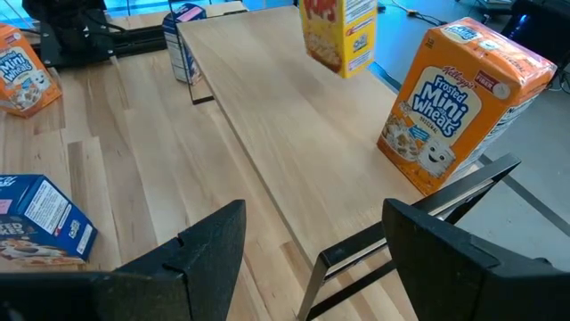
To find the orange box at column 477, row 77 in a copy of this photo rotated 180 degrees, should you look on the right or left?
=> Left.
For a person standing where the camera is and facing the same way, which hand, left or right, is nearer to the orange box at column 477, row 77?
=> Right.
